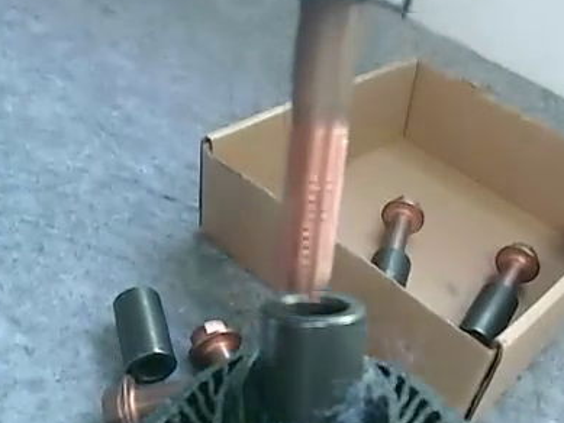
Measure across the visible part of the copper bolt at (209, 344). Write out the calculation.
True span ~ 1.8 cm
Edge pixels: (192, 344), (239, 344)
Apparent span = 239 - 192 = 47 px
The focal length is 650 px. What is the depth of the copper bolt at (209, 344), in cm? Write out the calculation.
Distance = focal length * true span / apparent span = 650 * 1.8 / 47 = 24.9 cm
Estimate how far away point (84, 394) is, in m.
0.228
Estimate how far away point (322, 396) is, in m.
0.104
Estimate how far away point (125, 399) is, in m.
0.215
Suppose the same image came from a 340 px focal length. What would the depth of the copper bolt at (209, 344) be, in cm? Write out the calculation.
Distance = focal length * true span / apparent span = 340 * 1.8 / 47 = 13.0 cm
